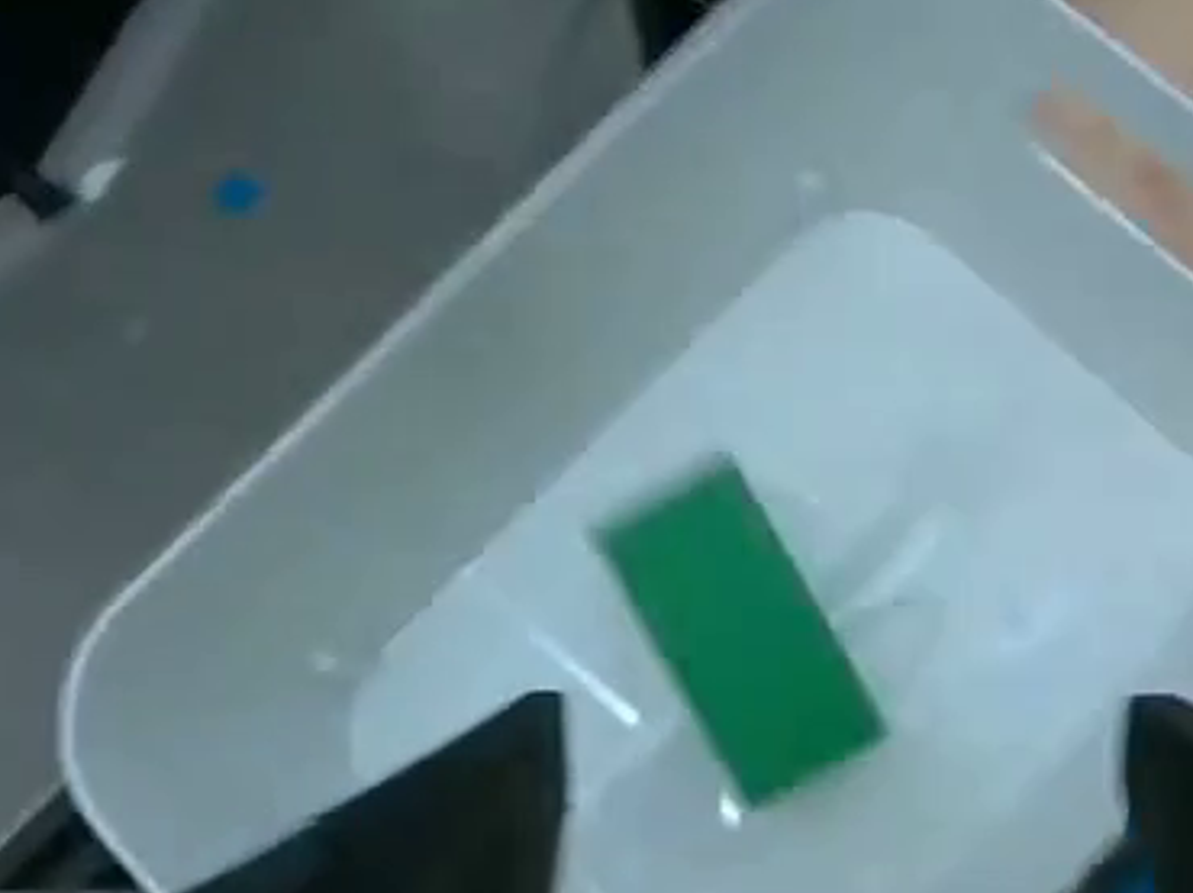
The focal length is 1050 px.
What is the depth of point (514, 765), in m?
0.086
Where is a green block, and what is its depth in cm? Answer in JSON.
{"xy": [781, 701], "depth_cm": 20.9}
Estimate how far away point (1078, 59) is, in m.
0.170
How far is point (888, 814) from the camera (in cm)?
22.0
